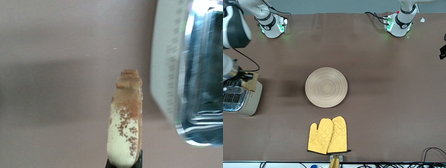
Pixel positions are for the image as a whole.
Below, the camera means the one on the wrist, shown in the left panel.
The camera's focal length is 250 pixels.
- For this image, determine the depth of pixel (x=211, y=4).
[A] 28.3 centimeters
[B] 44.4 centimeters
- [A] 28.3 centimeters
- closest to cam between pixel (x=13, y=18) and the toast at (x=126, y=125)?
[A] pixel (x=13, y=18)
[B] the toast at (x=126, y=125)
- [B] the toast at (x=126, y=125)
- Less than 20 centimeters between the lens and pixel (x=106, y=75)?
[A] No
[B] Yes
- [A] No
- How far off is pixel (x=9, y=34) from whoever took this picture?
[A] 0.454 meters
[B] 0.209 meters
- [A] 0.454 meters
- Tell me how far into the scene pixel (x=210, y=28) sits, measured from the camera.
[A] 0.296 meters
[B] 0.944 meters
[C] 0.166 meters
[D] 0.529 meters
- [A] 0.296 meters
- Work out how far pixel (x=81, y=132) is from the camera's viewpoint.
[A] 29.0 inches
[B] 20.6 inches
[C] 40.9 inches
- [B] 20.6 inches
